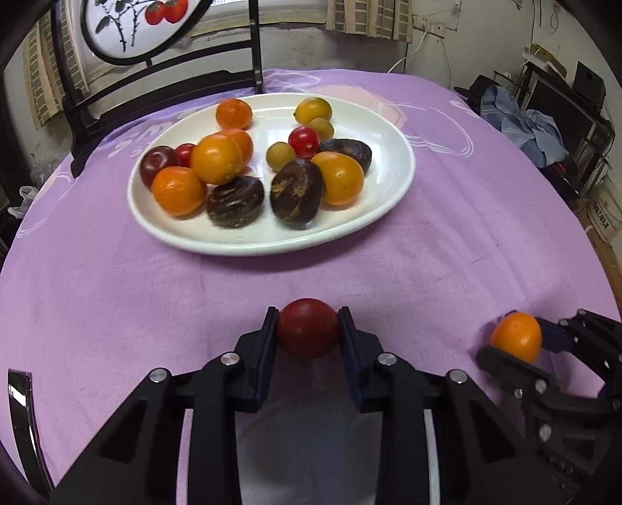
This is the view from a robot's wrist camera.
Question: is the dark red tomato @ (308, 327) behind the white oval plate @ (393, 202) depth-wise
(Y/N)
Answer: N.

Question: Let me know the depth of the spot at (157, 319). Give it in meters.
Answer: Around 0.128 meters.

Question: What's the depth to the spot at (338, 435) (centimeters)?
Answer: Around 9.6 centimeters.

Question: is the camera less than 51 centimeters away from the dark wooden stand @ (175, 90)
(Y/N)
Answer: Y.

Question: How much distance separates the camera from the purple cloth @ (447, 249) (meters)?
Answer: Around 0.162 meters.

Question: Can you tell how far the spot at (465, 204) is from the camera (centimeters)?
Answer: Around 18.7 centimeters.

